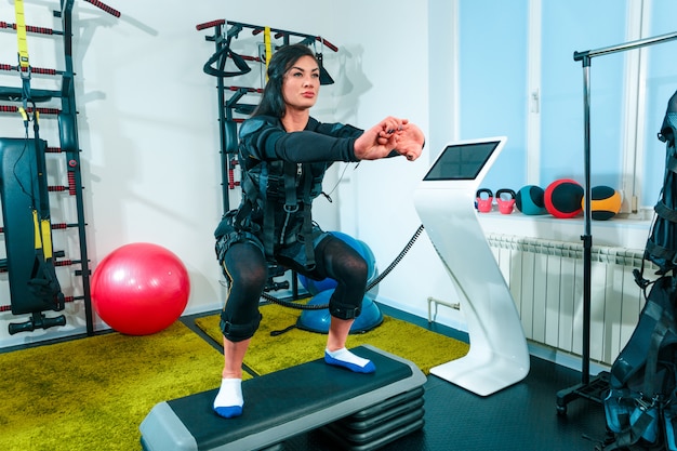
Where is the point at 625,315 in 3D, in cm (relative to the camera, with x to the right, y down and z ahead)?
(137, 43, 233)

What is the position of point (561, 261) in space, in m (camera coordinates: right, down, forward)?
(1.18, 0.19, 2.59)

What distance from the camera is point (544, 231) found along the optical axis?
2756mm

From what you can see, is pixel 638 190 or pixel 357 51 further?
pixel 357 51

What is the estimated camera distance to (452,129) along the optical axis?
365 centimetres

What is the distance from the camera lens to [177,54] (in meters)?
3.77

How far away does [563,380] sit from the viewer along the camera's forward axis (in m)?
2.58

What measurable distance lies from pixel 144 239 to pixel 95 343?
2.74 feet

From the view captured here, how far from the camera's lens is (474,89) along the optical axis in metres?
3.47

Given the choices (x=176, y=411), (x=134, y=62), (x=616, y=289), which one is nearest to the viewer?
(x=176, y=411)

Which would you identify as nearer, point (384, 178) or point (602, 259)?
point (602, 259)

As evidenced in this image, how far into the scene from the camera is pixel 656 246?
183 centimetres

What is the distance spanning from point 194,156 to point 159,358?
1.64 m

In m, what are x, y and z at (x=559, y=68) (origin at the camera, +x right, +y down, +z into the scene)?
(1.33, -0.94, 2.94)

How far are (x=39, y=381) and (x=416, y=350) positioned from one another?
7.10 ft

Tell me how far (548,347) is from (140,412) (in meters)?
2.23

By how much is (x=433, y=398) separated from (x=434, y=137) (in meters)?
1.86

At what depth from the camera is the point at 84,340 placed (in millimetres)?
3348

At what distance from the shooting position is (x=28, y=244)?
3012mm

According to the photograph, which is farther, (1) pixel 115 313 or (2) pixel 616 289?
(1) pixel 115 313

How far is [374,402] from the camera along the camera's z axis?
193 cm

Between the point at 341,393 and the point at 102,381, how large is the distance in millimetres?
1562

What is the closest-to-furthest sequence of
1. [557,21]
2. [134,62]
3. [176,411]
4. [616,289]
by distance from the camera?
1. [176,411]
2. [616,289]
3. [557,21]
4. [134,62]
